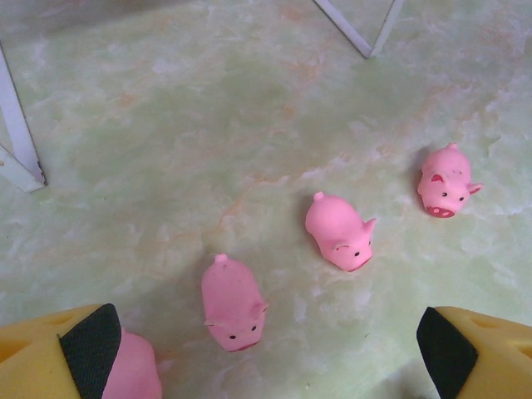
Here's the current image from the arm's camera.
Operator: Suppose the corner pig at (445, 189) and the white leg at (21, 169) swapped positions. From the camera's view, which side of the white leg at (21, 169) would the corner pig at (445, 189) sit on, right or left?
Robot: Left
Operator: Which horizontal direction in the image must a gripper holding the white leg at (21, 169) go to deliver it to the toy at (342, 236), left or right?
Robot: Right
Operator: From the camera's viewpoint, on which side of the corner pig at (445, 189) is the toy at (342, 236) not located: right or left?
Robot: Right
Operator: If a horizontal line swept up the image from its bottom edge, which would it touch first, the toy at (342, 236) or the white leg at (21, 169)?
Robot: The toy
